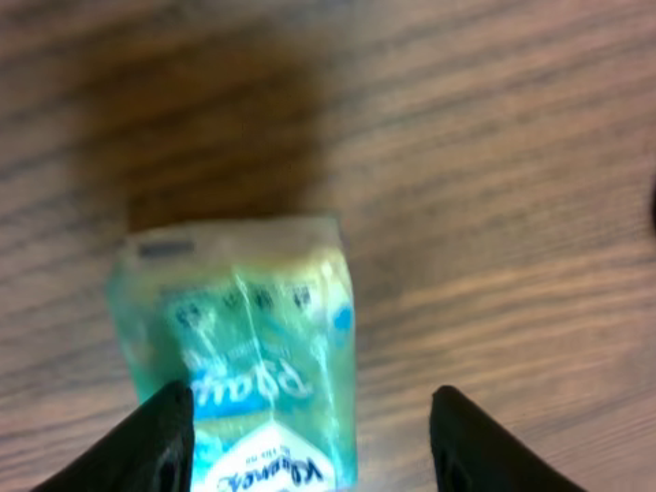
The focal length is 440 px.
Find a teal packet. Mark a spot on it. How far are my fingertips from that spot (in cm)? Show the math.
Where the fingertips would meet: pixel (323, 406), depth ≈ 9.5 cm
Teal packet: pixel (228, 291), depth ≈ 8.4 cm
Ahead = object depth − fingertip depth = 8.4 − 9.5 = -1.1 cm
Right of the fingertips ≈ -1.8 cm
Down from the fingertips ≈ -2.6 cm
Distance = √(ahead² + right² + down²) = √((-1.1)² + (-1.8)² + (-2.6)²) = 3.3 cm
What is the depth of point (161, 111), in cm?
9.8
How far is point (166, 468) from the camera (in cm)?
7.8
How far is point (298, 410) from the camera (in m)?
0.09
